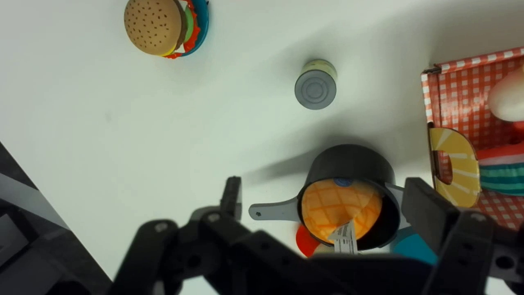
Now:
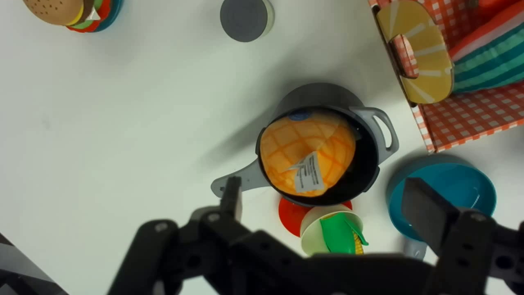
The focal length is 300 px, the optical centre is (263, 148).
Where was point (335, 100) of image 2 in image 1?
[374, 173]
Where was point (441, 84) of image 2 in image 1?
[467, 198]
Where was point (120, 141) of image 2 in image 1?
[171, 147]
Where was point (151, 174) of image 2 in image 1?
[191, 179]
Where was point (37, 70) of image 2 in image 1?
[111, 73]
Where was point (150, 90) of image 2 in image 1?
[209, 113]
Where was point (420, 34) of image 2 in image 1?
[461, 160]
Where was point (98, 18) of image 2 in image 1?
[183, 51]
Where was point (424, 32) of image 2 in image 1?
[465, 160]
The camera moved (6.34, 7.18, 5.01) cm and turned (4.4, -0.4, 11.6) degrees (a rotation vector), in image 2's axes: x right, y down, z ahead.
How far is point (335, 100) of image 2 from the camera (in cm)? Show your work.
In image 1: (374, 173)
Lens distortion: small
Corrected for the turn = (374, 173) rotated by (-4.4, 0.4, -11.6) degrees = (382, 173)
Disparity in y = 173 − 100 = 73 px
Pixels from centre = 173 − 148 = 25 px
Depth = (focal length × move down − pixels from centre × move ahead) ÷ disparity = (300 × 7.18 − 25 × 5.01) ÷ 73 = (2154 − 125.25) ÷ 73 = 2028.75 ÷ 73 = 27.8 cm
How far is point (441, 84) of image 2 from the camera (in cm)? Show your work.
In image 1: (467, 198)
Lens distortion: small
Corrected for the turn = (467, 198) rotated by (-4.4, 0.4, -11.6) degrees = (481, 179)
Disparity in y = 179 − 84 = 95 px
Pixels from centre = 179 − 148 = 31 px
Depth = (focal length × move down − pixels from centre × move ahead) ÷ disparity = (300 × 7.18 − 31 × 5.01) ÷ 95 = (2154 − 155.31) ÷ 95 = 1998.69 ÷ 95 = 21.0 cm
